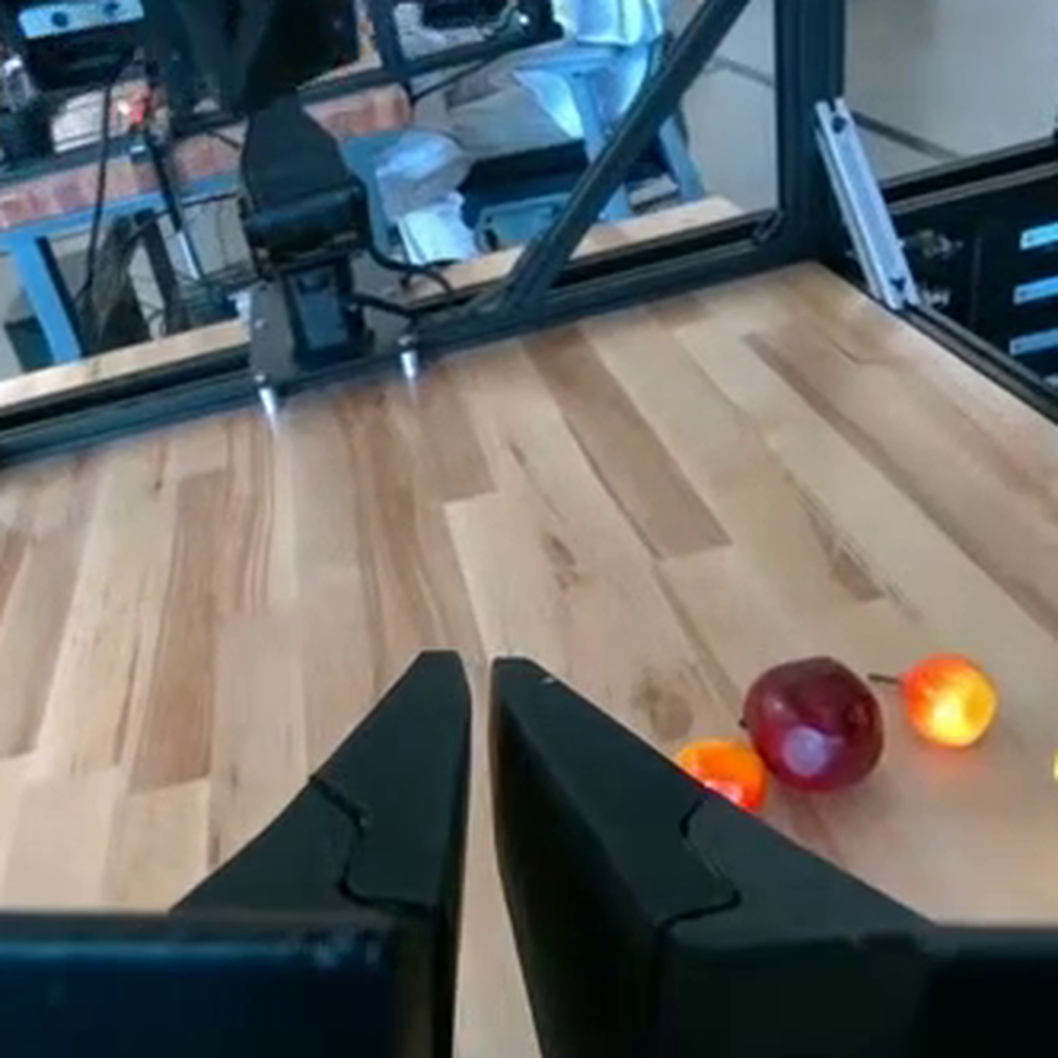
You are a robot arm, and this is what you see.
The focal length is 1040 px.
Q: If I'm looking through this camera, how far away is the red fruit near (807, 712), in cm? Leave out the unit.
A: 35.8
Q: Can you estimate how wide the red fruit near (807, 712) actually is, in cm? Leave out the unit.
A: 4.3
